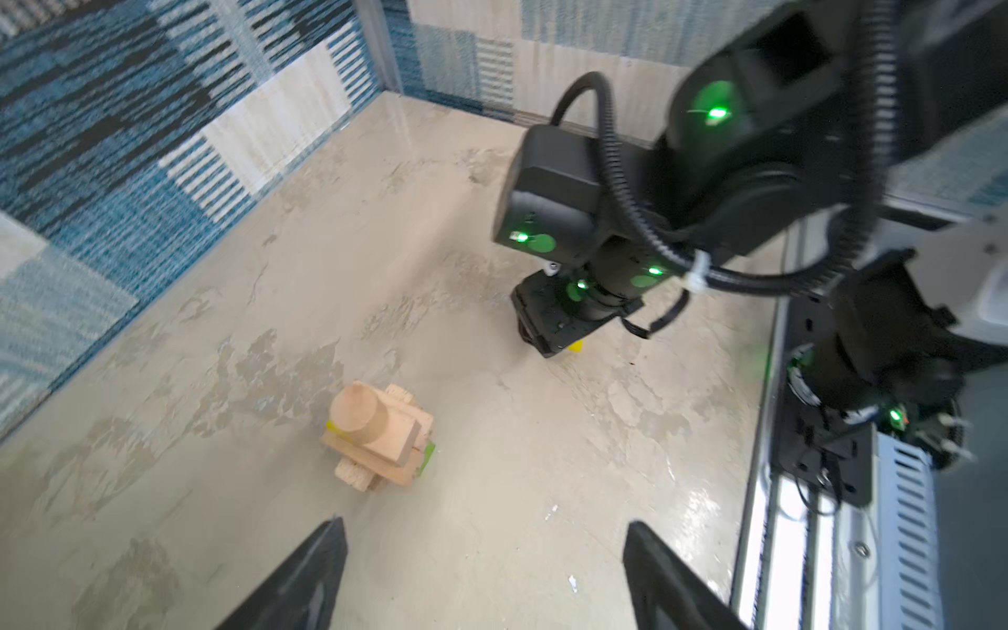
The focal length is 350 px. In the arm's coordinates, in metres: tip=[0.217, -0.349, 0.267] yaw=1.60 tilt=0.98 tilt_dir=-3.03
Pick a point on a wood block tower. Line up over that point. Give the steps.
Wood block tower: at (379, 436)
Where the gripper would land: (515, 513)
Offset right in the image ≈ -0.086 m
Offset up in the image ≈ 0.044 m
Image right, in the arm's axes = (cos(yaw), sin(yaw)) = (cos(1.60), sin(1.60)) = (-0.029, 1.000)
Image up, in the arm's axes = (-sin(yaw), cos(yaw)) = (-1.000, -0.029)
Move = offset right * image right + offset up * image up = -0.086 * (-0.029, 1.000) + 0.044 * (-1.000, -0.029) = (-0.042, -0.087) m
Target = tip + move = (0.217, -0.349) + (-0.042, -0.087) = (0.175, -0.436) m
Distance to move = sqrt((-0.042)^2 + (-0.087)^2) = 0.097 m
Lined up already (within 0.02 m)? 0.097 >= 0.02, so no
